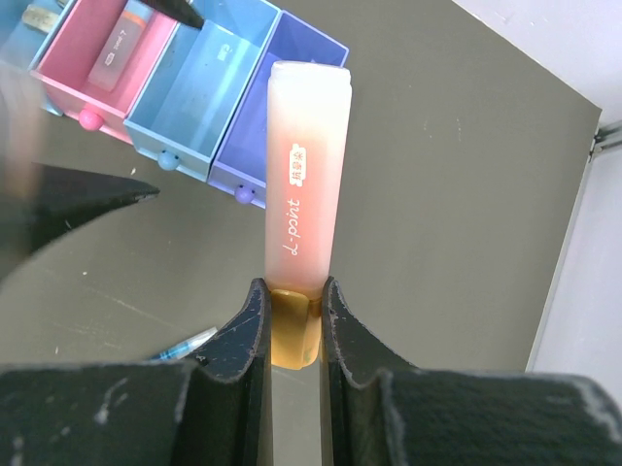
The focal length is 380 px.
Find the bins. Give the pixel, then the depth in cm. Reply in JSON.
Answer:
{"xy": [194, 87], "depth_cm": 39.3}

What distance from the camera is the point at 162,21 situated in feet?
1.272

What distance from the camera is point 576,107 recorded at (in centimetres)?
55.5

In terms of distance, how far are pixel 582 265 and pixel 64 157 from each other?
657 mm

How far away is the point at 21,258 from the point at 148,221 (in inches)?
9.86

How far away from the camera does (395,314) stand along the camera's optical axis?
0.437 meters

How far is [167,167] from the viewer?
1.132 feet

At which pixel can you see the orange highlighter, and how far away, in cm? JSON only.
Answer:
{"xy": [307, 175], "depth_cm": 11.2}

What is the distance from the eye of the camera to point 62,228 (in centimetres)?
15.1

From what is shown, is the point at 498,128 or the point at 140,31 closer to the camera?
the point at 140,31

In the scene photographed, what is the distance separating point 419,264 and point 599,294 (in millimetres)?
262

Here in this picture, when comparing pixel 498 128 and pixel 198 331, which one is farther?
pixel 498 128

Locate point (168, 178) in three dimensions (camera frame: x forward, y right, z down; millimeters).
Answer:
(382, -143, -58)

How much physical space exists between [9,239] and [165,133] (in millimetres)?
287

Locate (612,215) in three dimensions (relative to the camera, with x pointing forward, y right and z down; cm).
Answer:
(53.3, 42.8, -3.0)

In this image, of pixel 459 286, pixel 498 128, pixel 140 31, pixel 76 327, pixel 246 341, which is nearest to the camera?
pixel 246 341

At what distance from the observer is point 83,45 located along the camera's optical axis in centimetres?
33.7

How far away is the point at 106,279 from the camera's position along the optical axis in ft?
1.171

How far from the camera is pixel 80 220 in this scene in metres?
0.160
